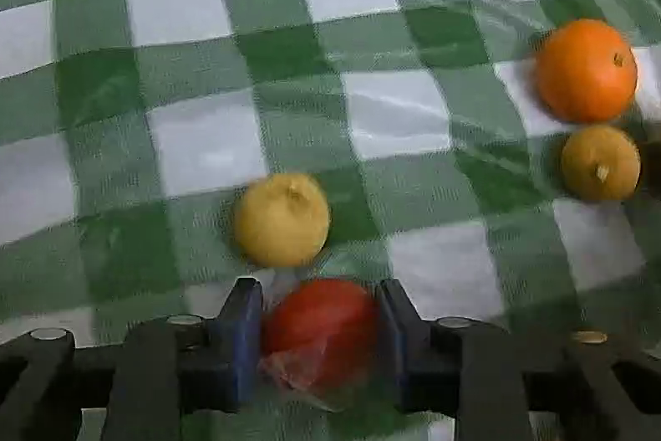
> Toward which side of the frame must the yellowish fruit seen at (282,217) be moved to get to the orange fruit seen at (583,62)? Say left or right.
right
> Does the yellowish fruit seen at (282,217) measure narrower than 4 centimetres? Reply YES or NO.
YES
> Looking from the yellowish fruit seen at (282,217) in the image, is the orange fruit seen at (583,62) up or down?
up
